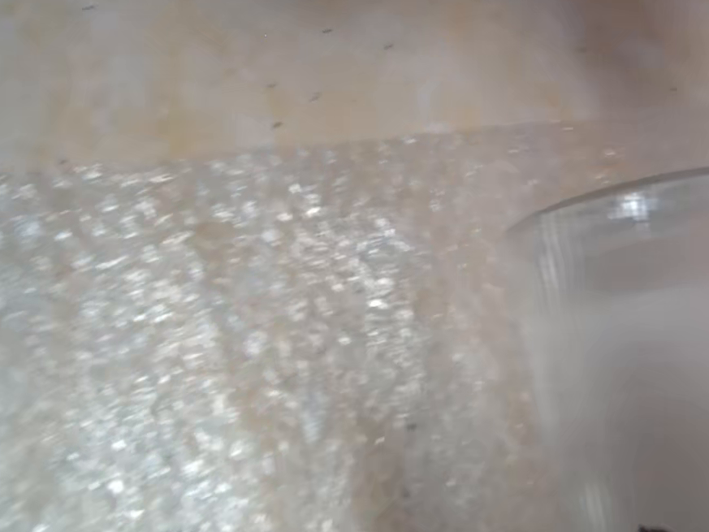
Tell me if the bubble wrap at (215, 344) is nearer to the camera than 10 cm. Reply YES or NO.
NO
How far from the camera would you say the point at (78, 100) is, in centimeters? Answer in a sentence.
The point at (78, 100) has a depth from the camera of 21.2 cm.
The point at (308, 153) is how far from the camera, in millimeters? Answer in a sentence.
The range from the camera to the point at (308, 153) is 214 mm.
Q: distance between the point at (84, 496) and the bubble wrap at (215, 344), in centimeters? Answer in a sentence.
The real-world distance between the point at (84, 496) and the bubble wrap at (215, 344) is approximately 5.8 cm.
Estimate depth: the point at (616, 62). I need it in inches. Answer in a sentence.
In camera coordinates, the point at (616, 62) has a depth of 9.3 in.
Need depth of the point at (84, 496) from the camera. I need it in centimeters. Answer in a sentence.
In this image, the depth of the point at (84, 496) is roughly 18.1 cm.
